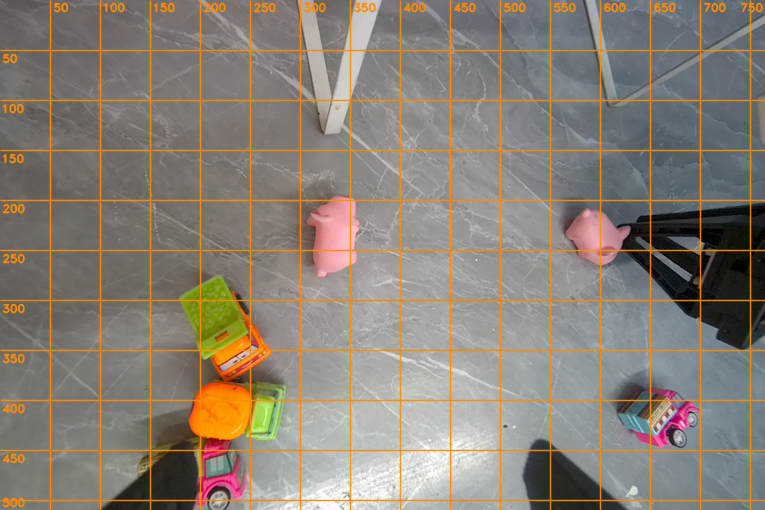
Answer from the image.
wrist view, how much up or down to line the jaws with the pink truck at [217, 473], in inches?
Offset is 3.2 inches down.
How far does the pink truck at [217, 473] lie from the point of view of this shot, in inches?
The camera is 7.0 inches from the pink truck at [217, 473].
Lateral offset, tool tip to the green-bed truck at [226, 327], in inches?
2.8 inches left, approximately.
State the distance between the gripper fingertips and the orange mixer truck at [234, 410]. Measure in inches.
4.2 inches in a straight line.
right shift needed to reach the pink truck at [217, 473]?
no
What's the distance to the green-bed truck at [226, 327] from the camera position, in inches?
I'd say 7.1 inches.
